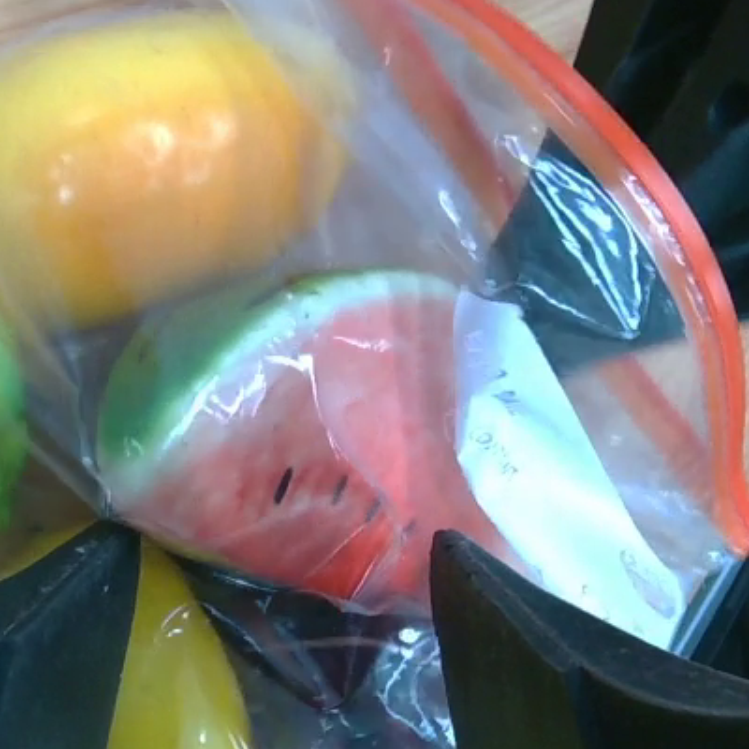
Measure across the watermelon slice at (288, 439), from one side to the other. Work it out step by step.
True span ≈ 5.7 cm
Edge pixels: (265, 289), (312, 589)
Span in the image = √((312 − 265)² + (589 − 289)²) = 304 px
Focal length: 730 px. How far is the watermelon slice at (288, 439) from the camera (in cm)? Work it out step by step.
Distance from the camera = focal length × true span ÷ span in the image = 730 × 5.7 ÷ 304 = 13.7 cm
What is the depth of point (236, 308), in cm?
12.9
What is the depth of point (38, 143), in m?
0.14
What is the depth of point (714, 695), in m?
0.07
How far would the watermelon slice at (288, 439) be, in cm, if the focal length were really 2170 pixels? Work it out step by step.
Distance from the camera = focal length × true span ÷ span in the image = 2170 × 5.7 ÷ 304 = 40.7 cm
